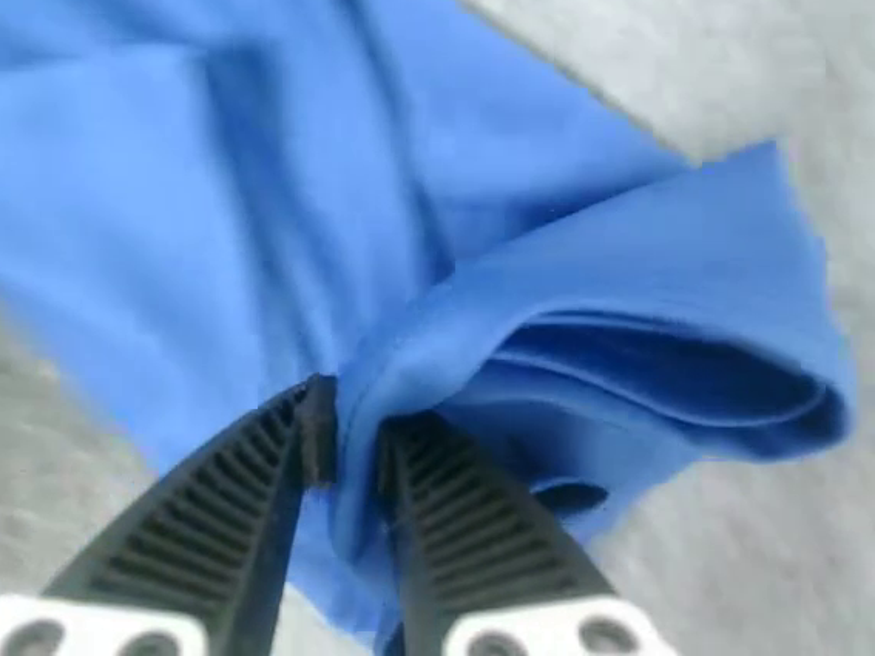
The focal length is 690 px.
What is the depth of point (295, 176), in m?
0.164
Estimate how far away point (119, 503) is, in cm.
18.4
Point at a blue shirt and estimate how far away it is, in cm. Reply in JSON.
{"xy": [536, 332], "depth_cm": 15.1}
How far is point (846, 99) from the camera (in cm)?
16.8
